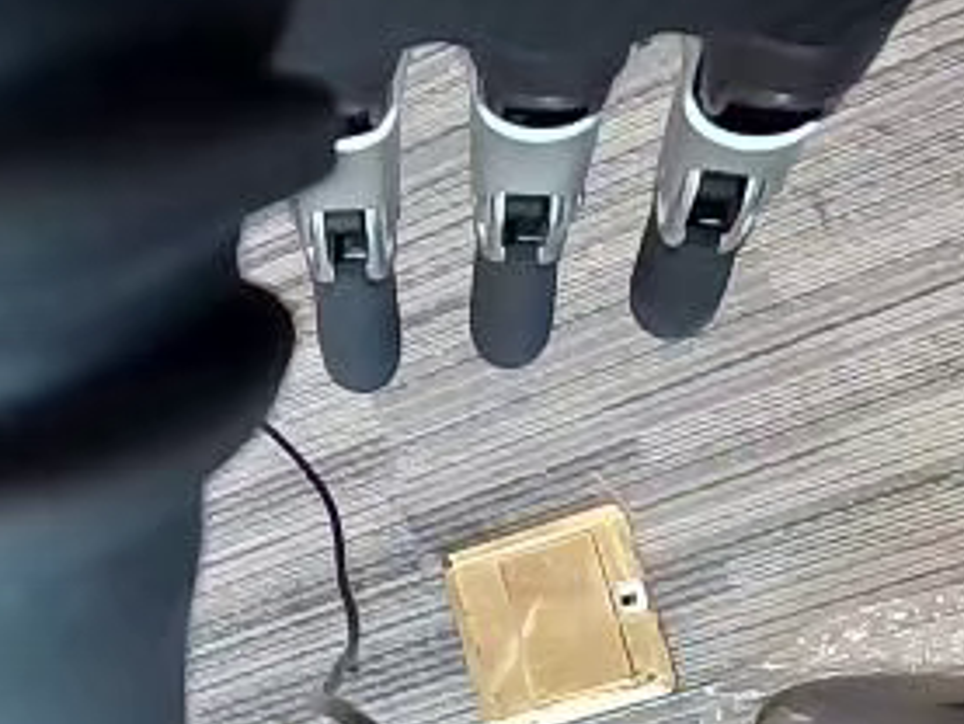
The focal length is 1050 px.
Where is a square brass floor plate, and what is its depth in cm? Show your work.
Pixel: (565, 642)
Edge pixels: (528, 530), (583, 714)
Apparent span = √((583 − 528)² + (714 − 530)²) = 192 px
Real span ≈ 10.5 cm
Depth = focal length × real span / apparent span = 1050 × 10.5 / 192 = 57.4 cm
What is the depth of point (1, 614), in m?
0.05
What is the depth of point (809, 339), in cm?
58.3
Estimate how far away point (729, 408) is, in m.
0.59
